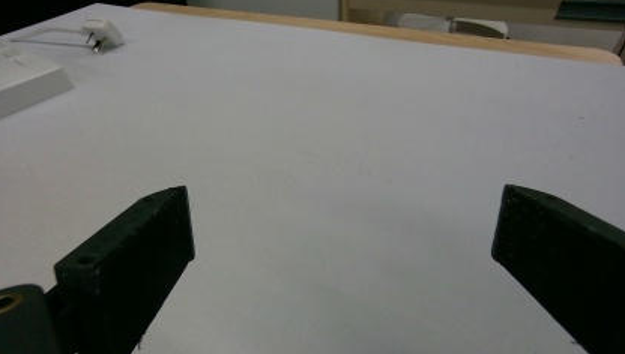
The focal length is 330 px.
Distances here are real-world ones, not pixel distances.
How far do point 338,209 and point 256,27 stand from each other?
34.8 cm

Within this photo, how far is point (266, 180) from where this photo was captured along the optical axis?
0.728ft

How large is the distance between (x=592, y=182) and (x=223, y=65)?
1.130 ft

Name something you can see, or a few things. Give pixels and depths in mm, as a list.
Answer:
- plug (101, 30): 406 mm

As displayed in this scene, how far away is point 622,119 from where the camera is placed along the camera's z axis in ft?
0.80

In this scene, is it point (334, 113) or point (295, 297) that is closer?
point (295, 297)

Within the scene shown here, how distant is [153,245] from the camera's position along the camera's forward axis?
0.07 m

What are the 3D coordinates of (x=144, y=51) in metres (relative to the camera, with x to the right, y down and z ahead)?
(-0.213, -0.160, 0.412)

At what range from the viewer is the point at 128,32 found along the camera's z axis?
47.6cm

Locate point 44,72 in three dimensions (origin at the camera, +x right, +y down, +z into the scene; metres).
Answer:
(-0.270, -0.105, 0.326)

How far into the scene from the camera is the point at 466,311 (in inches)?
5.81

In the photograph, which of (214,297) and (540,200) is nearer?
(540,200)

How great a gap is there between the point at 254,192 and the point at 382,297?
103mm

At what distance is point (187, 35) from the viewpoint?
0.45 metres

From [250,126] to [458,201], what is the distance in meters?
0.17

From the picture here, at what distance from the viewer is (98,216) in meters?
0.21

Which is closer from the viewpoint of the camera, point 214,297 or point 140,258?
point 140,258

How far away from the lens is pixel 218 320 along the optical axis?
0.15 meters
